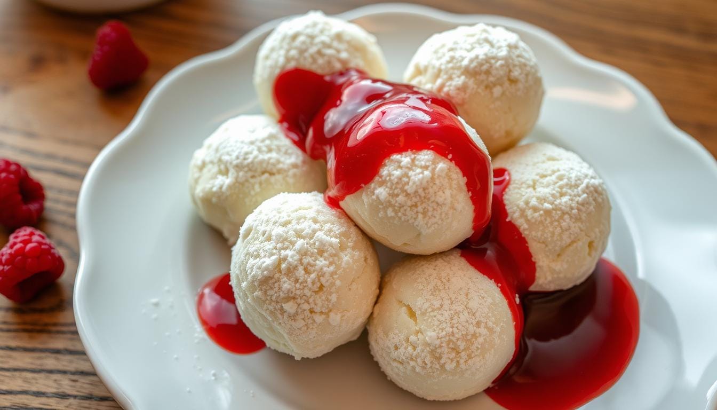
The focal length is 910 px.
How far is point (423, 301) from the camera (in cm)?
23.3
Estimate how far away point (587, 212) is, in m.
0.245
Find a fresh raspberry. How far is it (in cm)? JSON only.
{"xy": [116, 57], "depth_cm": 31.6}
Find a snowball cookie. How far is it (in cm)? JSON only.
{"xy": [304, 276], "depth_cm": 22.8}
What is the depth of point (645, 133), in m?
0.293
